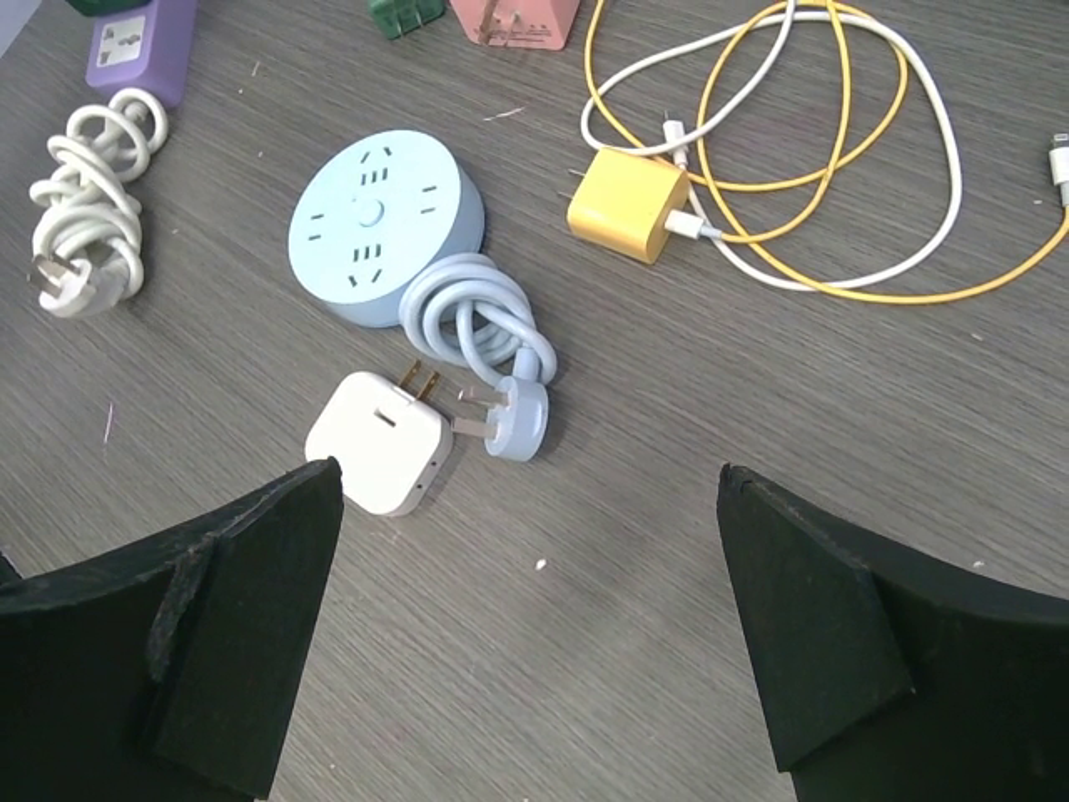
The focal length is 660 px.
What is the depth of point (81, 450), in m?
0.387
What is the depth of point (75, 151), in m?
0.387
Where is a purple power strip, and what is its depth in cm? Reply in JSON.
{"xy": [142, 45], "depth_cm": 41.6}
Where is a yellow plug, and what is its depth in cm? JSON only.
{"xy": [628, 192], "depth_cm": 29.3}
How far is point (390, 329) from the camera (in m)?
0.344
